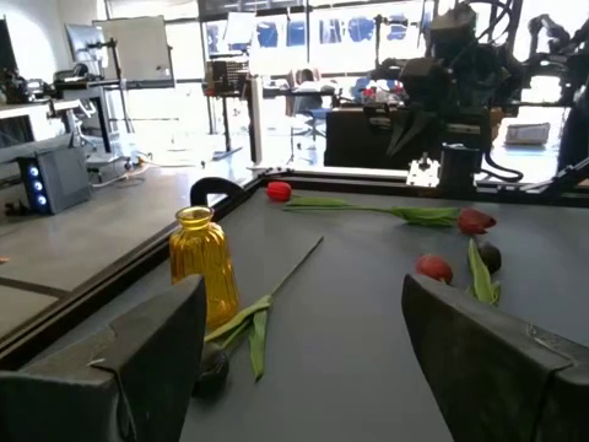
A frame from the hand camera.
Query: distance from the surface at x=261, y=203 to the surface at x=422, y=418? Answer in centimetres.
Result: Best guess: 49.0 centimetres.
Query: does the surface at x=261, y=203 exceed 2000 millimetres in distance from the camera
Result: no
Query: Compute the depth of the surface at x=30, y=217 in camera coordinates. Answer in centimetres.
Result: That's 293.5 centimetres.
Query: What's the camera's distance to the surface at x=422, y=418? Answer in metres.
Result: Roughly 0.284 metres from the viewpoint.
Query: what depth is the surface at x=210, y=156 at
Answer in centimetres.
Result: Close to 437.0 centimetres.
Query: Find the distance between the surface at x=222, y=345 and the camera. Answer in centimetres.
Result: 34.7 centimetres from the camera.
